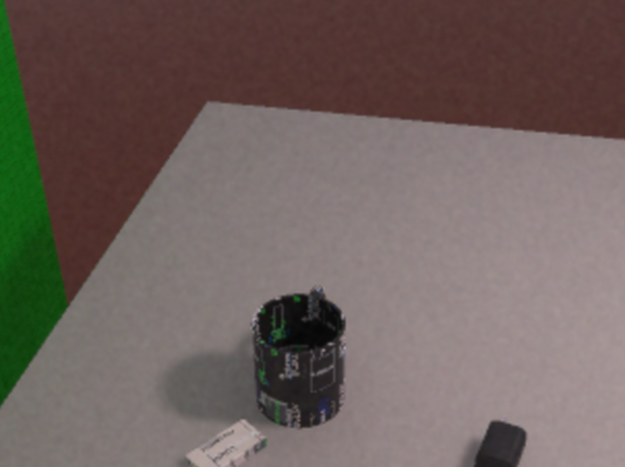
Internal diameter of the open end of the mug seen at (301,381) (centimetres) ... 6.8
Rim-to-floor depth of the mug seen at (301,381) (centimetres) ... 7.6
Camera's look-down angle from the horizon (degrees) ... 35
